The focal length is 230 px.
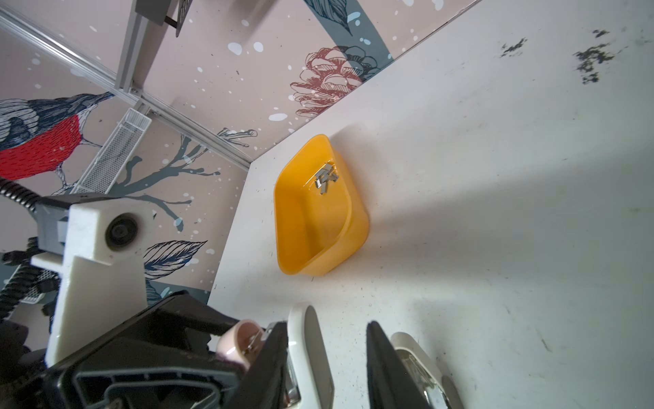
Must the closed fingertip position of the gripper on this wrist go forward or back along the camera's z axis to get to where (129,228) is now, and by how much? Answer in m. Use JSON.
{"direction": "forward", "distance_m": 0.046}

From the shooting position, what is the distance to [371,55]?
530mm

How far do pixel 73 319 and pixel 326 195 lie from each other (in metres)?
0.375

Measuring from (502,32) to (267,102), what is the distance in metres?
0.560

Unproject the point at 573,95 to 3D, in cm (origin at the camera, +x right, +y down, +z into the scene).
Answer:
(26.2, -10.4, 24.2)

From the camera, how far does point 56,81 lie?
1.935 ft

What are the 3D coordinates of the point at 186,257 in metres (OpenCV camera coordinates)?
(-0.436, 0.167, 0.717)

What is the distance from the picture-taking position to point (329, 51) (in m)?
0.539

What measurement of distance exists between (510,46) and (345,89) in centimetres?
36.7

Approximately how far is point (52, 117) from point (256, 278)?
63.7cm

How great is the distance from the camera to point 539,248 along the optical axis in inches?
8.42

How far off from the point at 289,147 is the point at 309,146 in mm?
226

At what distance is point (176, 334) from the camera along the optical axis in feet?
0.493

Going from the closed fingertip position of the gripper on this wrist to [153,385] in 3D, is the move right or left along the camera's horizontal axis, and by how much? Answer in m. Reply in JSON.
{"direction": "left", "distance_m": 0.085}

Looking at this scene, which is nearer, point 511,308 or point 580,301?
point 580,301

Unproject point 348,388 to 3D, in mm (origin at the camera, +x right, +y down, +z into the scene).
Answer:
(29, 217, 285)

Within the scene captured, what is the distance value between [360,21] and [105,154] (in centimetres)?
69.8

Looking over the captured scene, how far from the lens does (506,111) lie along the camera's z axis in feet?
0.933

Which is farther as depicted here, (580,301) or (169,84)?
(169,84)

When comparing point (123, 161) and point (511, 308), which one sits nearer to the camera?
point (511, 308)

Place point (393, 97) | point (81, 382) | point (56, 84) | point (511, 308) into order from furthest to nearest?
1. point (56, 84)
2. point (393, 97)
3. point (511, 308)
4. point (81, 382)

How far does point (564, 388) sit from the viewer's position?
0.568 feet

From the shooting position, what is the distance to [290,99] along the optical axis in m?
0.663

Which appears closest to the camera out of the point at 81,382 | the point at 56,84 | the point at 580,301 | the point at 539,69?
the point at 81,382

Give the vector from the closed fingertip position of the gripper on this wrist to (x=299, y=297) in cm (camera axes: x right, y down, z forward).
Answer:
(-4.5, 11.0, 31.3)

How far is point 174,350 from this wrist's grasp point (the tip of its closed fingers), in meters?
0.085

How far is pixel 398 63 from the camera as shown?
0.479m
